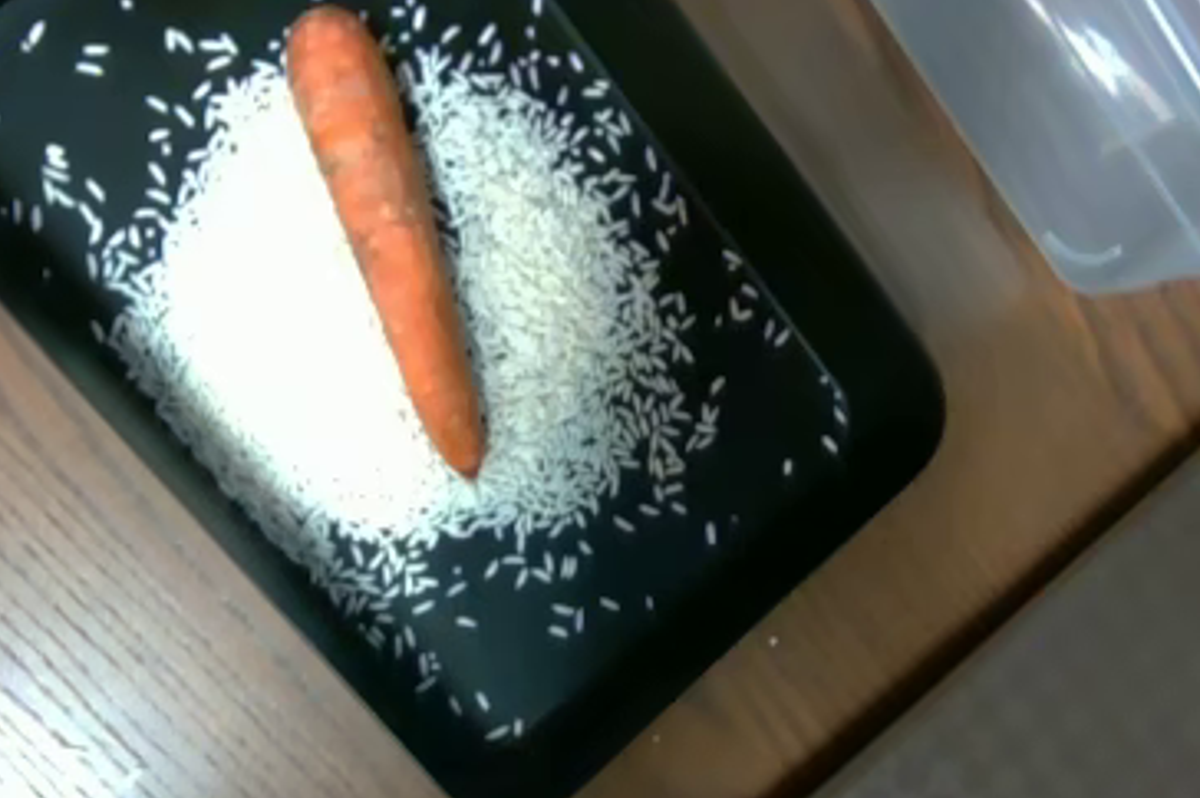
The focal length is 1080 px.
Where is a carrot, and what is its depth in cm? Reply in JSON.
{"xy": [347, 97], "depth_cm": 28.0}
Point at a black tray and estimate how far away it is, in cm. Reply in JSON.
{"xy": [829, 377], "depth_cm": 34.1}
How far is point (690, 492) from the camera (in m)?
0.333
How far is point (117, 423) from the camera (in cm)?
28.2
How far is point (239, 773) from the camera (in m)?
0.308
